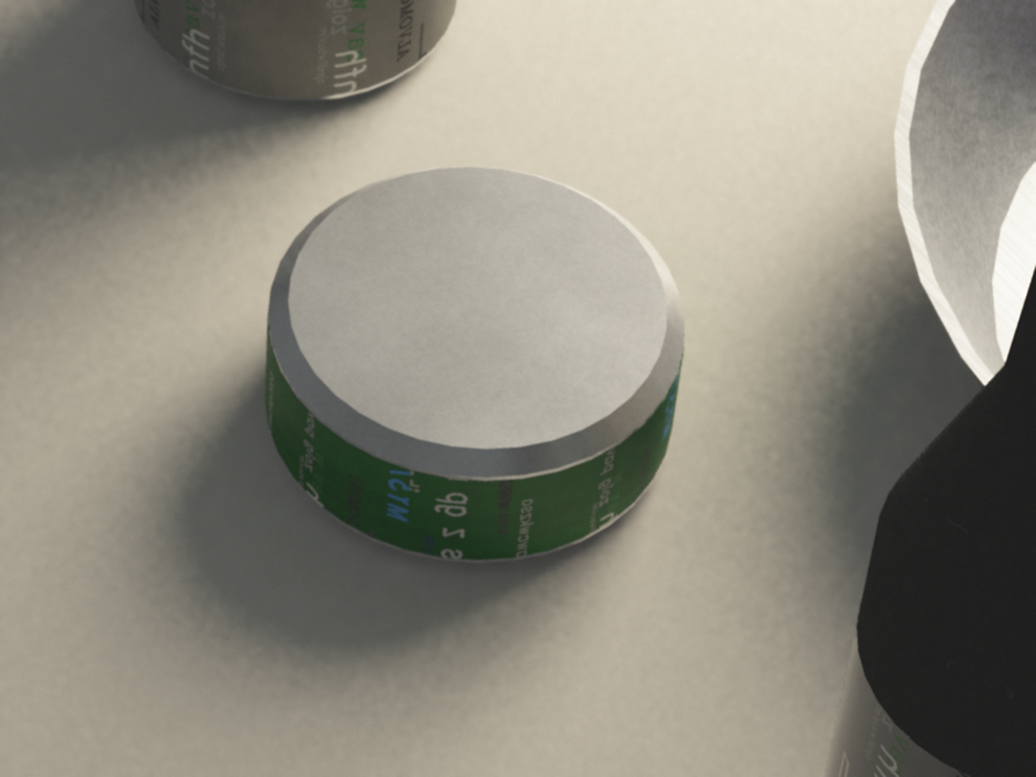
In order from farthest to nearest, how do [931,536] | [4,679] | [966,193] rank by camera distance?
[966,193], [4,679], [931,536]

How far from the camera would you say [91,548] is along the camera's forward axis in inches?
33.45

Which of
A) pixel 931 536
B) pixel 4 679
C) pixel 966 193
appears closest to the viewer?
pixel 931 536

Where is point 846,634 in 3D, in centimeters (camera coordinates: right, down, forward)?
(6.6, 5.0, 84.8)

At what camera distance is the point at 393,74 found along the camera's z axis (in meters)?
0.936

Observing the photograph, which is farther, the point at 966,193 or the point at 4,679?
the point at 966,193

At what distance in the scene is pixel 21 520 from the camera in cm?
85.3

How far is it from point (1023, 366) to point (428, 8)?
315 millimetres

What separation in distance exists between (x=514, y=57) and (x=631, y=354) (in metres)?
0.126

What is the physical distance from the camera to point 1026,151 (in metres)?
0.931

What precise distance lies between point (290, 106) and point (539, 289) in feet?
0.344

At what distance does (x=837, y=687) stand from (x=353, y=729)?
0.319ft

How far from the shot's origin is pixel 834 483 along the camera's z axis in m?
0.874

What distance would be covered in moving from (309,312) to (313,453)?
0.029m

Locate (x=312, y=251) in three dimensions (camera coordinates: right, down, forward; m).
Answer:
(-0.042, -0.028, 0.859)

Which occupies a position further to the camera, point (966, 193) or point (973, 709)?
point (966, 193)

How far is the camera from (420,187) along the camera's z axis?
0.873 metres

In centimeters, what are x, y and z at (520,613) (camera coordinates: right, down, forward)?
(0.0, 4.5, 84.6)

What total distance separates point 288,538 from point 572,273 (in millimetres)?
79

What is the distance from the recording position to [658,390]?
2.771 feet

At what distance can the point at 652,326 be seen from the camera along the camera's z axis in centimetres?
85.2

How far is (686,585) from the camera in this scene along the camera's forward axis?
85.4cm
